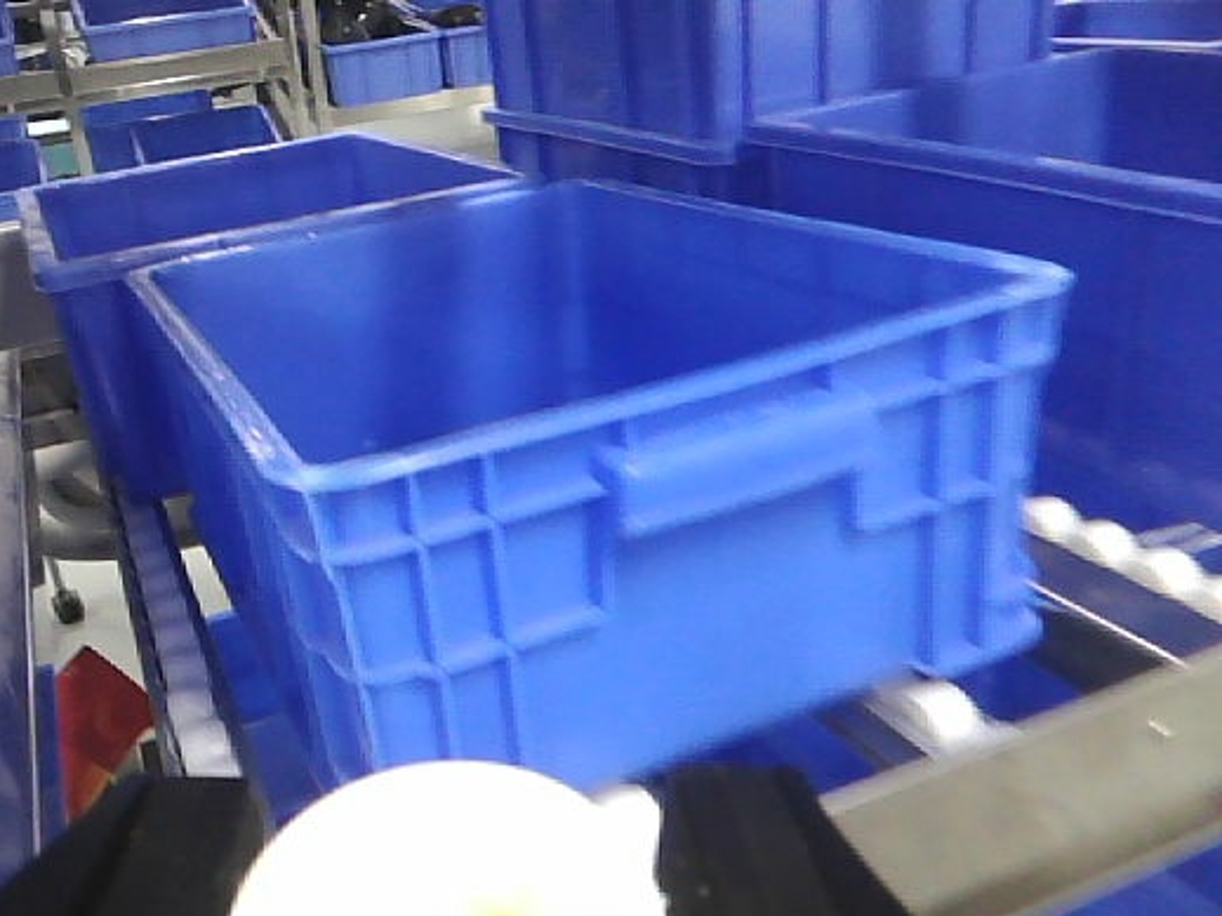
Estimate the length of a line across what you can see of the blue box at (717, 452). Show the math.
Physical span ≈ 41.2 cm
Edge pixels: (211, 548), (1037, 393)
Apparent span = √((1037 - 211)² + (548 - 393)²) = 840 px
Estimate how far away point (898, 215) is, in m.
0.76
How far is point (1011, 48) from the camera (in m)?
0.94
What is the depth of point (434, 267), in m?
0.78
